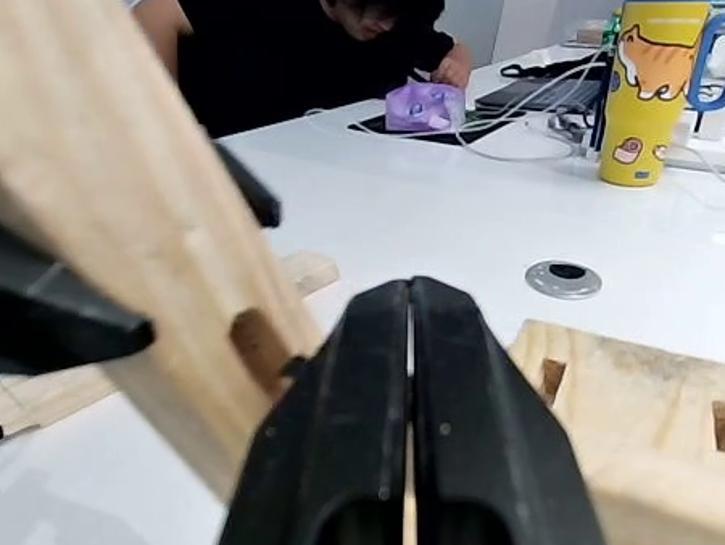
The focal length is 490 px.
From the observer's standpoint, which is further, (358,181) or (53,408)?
(358,181)

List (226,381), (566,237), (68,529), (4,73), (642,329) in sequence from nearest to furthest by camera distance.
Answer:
(4,73)
(226,381)
(68,529)
(642,329)
(566,237)

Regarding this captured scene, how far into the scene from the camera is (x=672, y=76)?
502 millimetres

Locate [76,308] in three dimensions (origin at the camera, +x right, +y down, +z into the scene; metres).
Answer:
(-0.043, 0.005, 0.076)

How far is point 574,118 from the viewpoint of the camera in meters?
0.779

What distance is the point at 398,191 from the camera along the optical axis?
556 millimetres

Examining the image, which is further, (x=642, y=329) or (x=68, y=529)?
(x=642, y=329)

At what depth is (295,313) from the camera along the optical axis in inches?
4.31

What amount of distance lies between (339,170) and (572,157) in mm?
312

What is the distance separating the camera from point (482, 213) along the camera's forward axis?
1.606 feet

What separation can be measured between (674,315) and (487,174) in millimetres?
318

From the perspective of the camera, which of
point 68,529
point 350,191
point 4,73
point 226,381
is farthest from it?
point 350,191

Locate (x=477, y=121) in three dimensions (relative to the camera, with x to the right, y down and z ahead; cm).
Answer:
(19.6, -25.6, 82.2)

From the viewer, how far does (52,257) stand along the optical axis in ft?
0.260

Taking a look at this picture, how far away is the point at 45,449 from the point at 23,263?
0.225 m

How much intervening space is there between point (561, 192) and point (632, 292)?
21.0 cm

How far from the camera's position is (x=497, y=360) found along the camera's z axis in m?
0.069

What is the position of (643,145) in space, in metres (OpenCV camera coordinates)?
(0.314, -0.141, 0.530)

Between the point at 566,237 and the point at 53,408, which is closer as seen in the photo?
the point at 53,408

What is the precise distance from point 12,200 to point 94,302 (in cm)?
2.0

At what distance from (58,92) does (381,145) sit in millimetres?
661

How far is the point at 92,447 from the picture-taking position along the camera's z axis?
0.253m

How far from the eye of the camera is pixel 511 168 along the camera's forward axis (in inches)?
24.08
